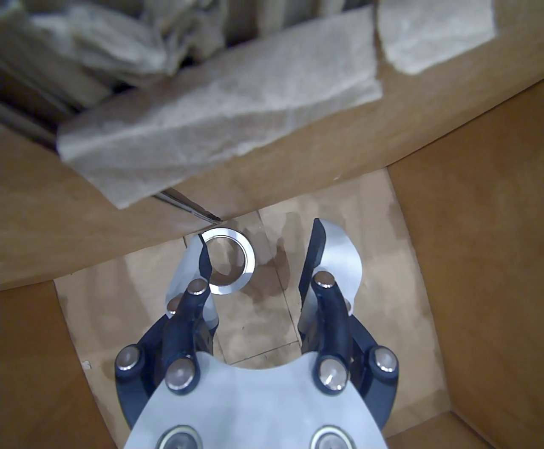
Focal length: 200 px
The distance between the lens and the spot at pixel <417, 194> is 5.9in.
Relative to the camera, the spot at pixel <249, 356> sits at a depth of 6.3in.
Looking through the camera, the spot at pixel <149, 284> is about 6.2in away.
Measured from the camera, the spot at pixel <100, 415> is 6.0in away.
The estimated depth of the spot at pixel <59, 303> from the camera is 6.0in.
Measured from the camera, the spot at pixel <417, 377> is 6.5in away.
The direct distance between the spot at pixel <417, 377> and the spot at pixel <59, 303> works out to 11.5in.
